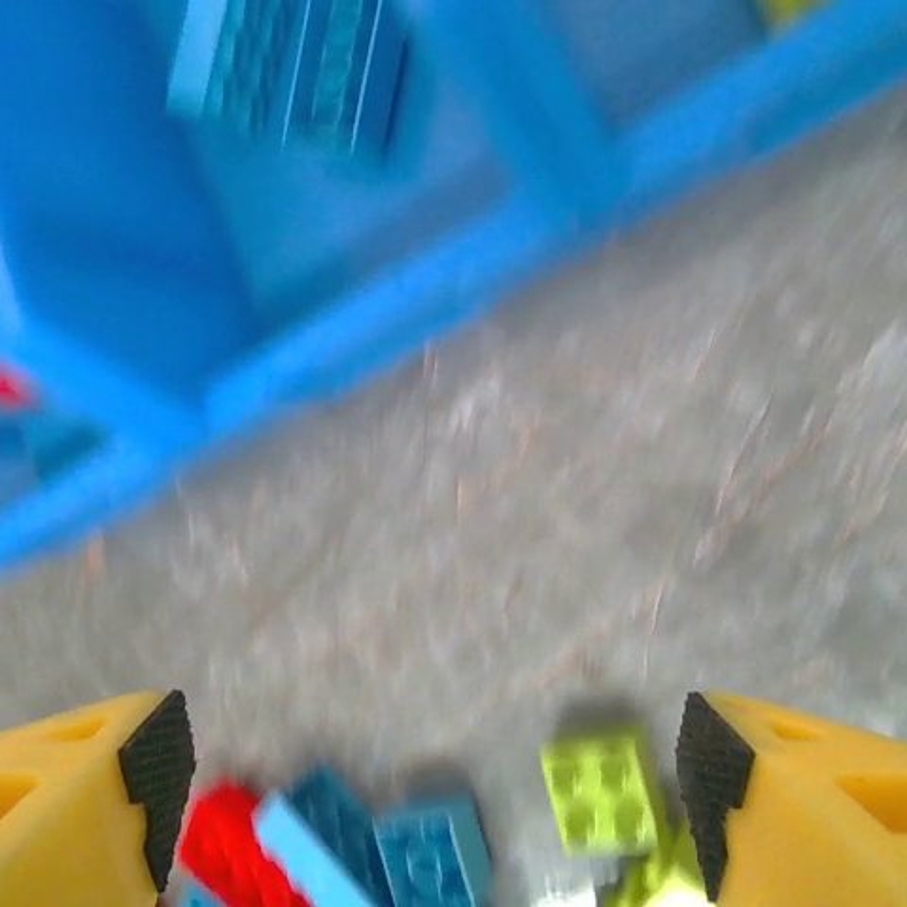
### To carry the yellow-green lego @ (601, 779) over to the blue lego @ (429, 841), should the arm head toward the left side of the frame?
yes

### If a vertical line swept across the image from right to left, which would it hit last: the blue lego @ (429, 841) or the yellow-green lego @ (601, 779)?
the blue lego

